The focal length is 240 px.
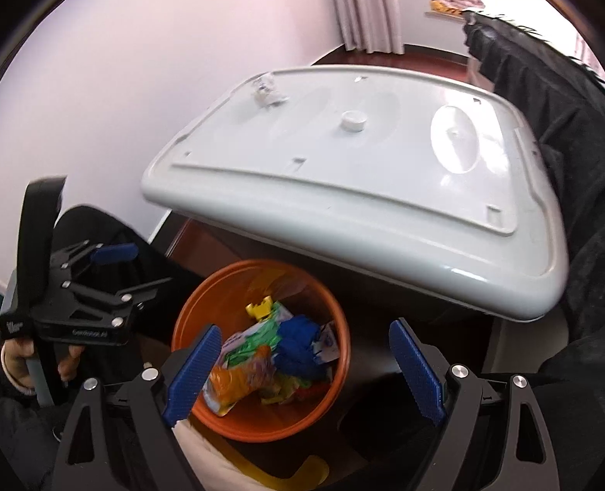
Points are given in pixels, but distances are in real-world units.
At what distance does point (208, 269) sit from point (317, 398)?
517 mm

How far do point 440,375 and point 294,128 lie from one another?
339mm

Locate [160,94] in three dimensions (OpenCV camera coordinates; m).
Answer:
(-0.446, -0.486, 0.535)

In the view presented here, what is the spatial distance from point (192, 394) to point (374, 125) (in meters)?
0.34

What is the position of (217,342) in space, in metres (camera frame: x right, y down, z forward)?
(-0.040, 0.045, 0.100)

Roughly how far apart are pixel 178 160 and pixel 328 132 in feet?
0.84

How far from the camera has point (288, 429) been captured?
0.20m

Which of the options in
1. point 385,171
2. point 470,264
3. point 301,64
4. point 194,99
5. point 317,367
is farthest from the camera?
point 301,64

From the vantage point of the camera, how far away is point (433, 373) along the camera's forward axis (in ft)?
0.21

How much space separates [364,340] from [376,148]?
1.305 ft

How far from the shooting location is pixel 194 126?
41.4cm

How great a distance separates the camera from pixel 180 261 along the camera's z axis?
2.485ft

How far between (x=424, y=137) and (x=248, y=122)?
281 mm

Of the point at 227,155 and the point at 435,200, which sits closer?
the point at 435,200

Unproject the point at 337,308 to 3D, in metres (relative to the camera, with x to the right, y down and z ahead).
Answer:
(0.039, 0.070, 0.255)

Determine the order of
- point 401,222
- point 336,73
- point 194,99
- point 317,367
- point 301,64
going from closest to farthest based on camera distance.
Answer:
point 401,222, point 317,367, point 336,73, point 194,99, point 301,64

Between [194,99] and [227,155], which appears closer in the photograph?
[227,155]

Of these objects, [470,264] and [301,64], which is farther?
[301,64]

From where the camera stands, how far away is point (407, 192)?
214mm

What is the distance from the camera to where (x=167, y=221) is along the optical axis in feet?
2.35

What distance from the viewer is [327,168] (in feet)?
0.83

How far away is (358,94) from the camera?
1.120 feet

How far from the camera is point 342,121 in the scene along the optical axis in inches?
11.36
